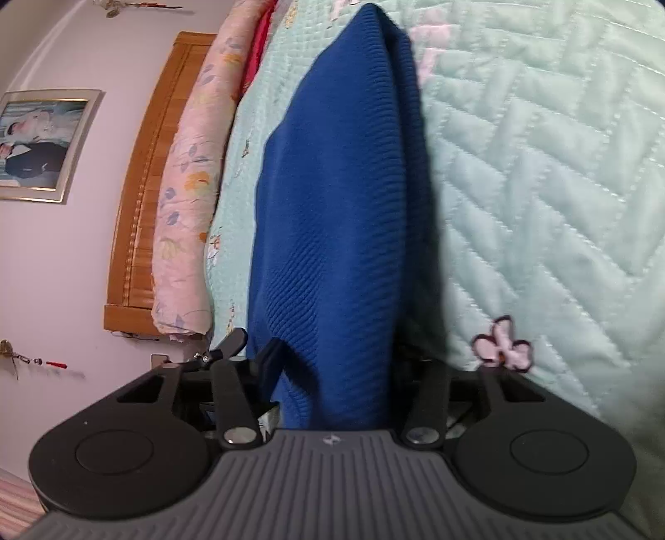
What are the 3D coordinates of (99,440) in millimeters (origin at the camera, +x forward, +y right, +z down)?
(45, -51, 37)

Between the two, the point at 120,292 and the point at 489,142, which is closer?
the point at 489,142

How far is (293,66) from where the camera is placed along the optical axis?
18.19 inches

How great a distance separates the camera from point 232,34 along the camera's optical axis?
1.034 metres

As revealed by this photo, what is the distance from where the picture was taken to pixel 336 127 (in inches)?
5.56

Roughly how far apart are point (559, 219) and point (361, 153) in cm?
8.8

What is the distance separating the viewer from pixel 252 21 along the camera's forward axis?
1.077m

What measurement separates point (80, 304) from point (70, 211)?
506 mm

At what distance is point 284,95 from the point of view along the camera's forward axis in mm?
483

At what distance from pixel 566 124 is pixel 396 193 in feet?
0.248

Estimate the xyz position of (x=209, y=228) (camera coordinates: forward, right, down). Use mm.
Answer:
(984, -422, -146)

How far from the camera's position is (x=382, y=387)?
0.102 metres

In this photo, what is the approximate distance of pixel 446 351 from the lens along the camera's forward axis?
4.89 inches

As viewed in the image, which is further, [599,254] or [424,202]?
[424,202]

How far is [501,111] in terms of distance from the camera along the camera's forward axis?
103 mm

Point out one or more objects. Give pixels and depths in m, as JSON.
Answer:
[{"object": "glossy orange-brown wooden headboard", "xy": [141, 199], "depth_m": 1.248}]

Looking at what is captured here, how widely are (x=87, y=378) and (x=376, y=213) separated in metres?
1.800

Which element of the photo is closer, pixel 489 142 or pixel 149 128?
pixel 489 142
